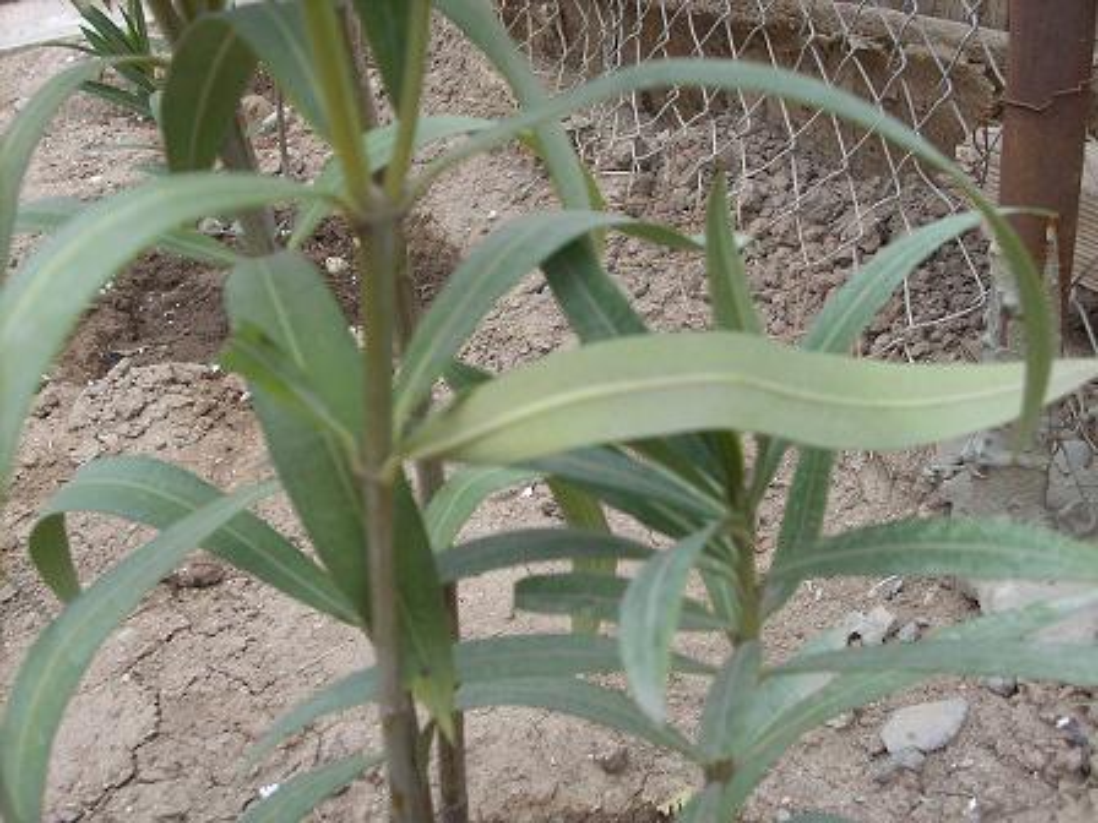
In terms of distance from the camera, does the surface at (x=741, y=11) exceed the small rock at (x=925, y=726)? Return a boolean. True
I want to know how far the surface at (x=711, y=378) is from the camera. 69.2 cm
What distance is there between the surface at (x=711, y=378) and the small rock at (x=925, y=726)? 50.2 cm
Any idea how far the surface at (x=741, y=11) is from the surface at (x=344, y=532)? 101.5 cm
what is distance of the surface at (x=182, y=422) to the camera 152.1 cm
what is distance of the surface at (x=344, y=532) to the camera 76.5 cm
